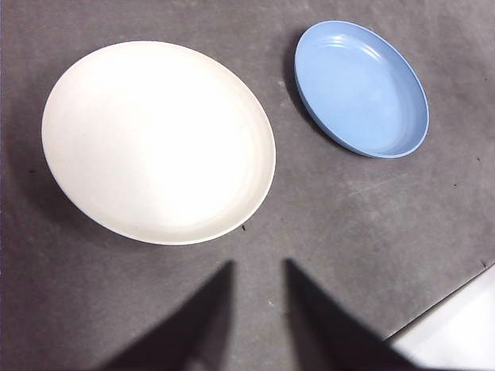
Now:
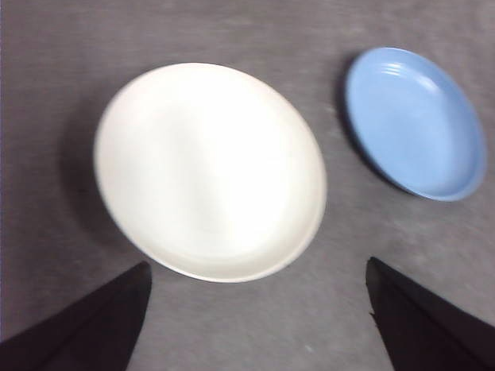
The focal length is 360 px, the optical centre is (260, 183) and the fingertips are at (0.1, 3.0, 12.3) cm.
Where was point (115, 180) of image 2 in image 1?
[62, 157]
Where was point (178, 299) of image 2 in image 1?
[136, 268]
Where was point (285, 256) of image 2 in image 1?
[240, 218]
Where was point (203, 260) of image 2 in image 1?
[158, 228]
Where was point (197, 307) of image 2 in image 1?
[156, 273]
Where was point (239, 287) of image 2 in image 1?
[198, 252]
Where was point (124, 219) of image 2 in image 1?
[75, 194]
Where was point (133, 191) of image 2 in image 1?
[83, 167]
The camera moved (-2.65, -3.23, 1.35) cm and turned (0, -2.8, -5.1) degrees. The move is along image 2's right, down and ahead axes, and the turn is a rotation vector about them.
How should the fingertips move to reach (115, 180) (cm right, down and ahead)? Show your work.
In image 1: (62, 157)
Lens distortion: small
Without the rotation = (62, 157) rotated by (0, 2.8, 5.1) degrees = (87, 141)
Disparity in y = 141 - 180 = -39 px
Pixels from centre = 141 - 183 = -42 px
Depth = (focal length * move down - pixels from centre * move ahead) / disparity = (360 * (-3.23) - (-42) * 1.35) / (-39) = (-1162.8 - (-56.7)) / (-39) = -1106.1 / (-39) = 28.4 cm
Right of the camera = (x - centre x) * depth / focal length = (115 - 260) * 28.4 / 360 = -11.4 cm
Down from the camera = (y - centre y) * depth / focal length = (180 - 183) * 28.4 / 360 = -0.2 cm
Offset = (right, down, depth) - fingertips = (-11.4, -0.2, 28.4) - (0.1, 3.0, 12.3) = (-11.5, -3.2, 16.1) cm
Would closing now pinch that exact spot? no
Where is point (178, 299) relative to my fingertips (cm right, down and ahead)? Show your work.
In image 1: (136, 268)
Lens distortion: small
Without the rotation = (136, 268) rotated by (0, 2.8, 5.1) degrees = (148, 256)
Disparity in y = 256 - 299 = -43 px
Pixels from centre = 256 - 183 = 73 px
Depth = (focal length * move down - pixels from centre * move ahead) / disparity = (360 * (-3.23) - 73 * 1.35) / (-43) = (-1162.8 - 98.55) / (-43) = -1261.35 / (-43) = 29.3 cm
Right of the camera = (x - centre x) * depth / focal length = (178 - 260) * 29.3 / 360 = -6.7 cm
Down from the camera = (y - centre y) * depth / focal length = (299 - 183) * 29.3 / 360 = 9.4 cm
Offset = (right, down, depth) - fingertips = (-6.7, 9.4, 29.3) - (0.1, 3.0, 12.3) = (-6.8, 6.4, 17.0) cm
Would closing now pinch that exact spot? no
